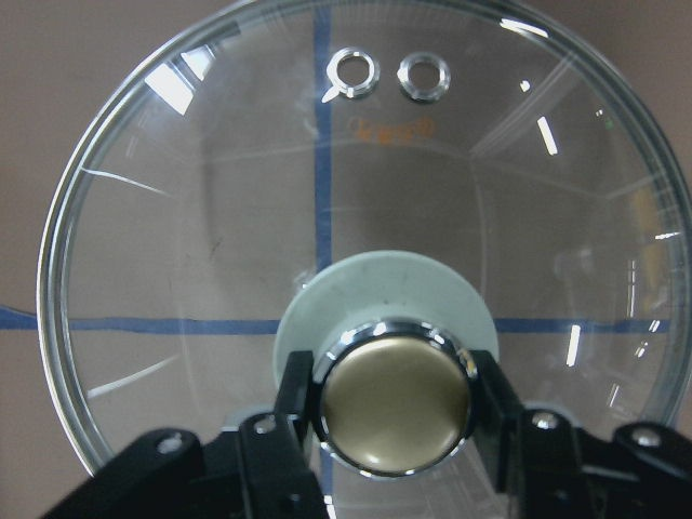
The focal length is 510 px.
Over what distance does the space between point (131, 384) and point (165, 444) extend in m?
0.251

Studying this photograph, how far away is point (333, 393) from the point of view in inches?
5.09

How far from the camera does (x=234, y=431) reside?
0.356ft

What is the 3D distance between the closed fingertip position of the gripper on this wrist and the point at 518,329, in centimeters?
19.3

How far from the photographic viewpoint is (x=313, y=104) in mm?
289

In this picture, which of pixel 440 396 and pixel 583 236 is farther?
pixel 583 236

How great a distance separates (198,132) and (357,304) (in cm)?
19.0

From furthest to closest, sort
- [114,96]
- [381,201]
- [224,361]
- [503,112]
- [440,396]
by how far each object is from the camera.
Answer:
[224,361] → [381,201] → [503,112] → [114,96] → [440,396]

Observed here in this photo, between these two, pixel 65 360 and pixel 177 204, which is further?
pixel 177 204

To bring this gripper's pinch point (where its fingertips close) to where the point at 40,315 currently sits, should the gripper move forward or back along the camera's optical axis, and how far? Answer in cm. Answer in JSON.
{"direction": "forward", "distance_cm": 2.1}

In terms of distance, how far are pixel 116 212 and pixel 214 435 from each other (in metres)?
0.158

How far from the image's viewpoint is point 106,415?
32.6 centimetres

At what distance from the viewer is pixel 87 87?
0.974 ft

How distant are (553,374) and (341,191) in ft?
0.596

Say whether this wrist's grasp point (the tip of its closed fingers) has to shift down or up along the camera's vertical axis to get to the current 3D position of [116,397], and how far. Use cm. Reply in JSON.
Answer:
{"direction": "down", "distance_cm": 5.1}

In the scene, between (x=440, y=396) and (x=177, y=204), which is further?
(x=177, y=204)

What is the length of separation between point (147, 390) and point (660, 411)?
0.944 ft

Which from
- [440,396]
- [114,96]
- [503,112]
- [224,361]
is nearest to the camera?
[440,396]

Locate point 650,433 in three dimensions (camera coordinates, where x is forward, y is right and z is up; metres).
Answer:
(0.103, 0.060, -0.036)

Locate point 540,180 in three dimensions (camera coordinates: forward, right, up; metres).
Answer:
(0.299, 0.110, 0.046)

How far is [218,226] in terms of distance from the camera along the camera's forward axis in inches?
12.06

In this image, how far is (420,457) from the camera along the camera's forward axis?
0.131m

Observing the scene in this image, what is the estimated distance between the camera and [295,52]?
0.283 m

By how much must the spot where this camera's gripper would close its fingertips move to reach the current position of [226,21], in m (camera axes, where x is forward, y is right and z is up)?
(0.016, -0.056, 0.121)

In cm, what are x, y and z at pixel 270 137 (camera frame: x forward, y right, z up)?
(29.3, -4.9, 6.9)

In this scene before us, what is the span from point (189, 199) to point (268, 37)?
0.103 meters

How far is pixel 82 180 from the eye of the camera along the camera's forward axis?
6.80 inches
